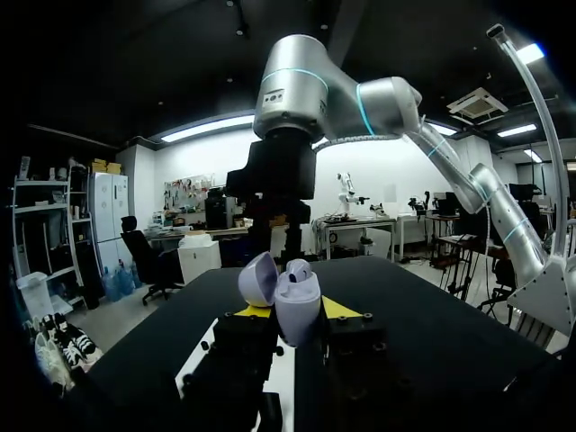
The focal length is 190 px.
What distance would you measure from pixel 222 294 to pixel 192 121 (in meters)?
3.327

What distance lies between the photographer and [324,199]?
3.086 metres

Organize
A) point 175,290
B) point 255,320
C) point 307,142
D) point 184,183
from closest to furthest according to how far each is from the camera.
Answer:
point 255,320 → point 307,142 → point 175,290 → point 184,183

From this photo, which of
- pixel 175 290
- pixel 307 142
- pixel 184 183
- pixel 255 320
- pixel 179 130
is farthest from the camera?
pixel 184 183

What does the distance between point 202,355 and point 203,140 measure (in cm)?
372.2

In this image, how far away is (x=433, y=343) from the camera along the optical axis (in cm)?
19.7

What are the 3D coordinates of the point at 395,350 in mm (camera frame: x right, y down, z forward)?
(139, 182, 210)

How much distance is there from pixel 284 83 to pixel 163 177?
399.5 cm

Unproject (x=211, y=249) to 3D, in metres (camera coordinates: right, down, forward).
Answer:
(-1.051, 0.269, 2.033)

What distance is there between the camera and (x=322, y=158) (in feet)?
10.055

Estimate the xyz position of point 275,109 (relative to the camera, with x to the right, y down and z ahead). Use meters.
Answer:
(-0.028, -0.130, 0.181)

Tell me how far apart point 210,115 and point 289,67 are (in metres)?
3.274

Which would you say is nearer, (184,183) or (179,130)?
(179,130)

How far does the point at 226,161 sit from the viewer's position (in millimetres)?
3011

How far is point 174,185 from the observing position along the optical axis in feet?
9.798

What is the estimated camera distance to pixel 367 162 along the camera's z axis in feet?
10.104

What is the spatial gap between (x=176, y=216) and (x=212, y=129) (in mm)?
1698

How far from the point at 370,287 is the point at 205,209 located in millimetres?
2689

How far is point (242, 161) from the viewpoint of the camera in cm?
302.1

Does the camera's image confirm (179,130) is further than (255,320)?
Yes

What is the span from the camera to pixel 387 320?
292mm

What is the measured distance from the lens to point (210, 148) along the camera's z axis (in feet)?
9.828

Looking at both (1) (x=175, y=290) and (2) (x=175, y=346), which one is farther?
(1) (x=175, y=290)
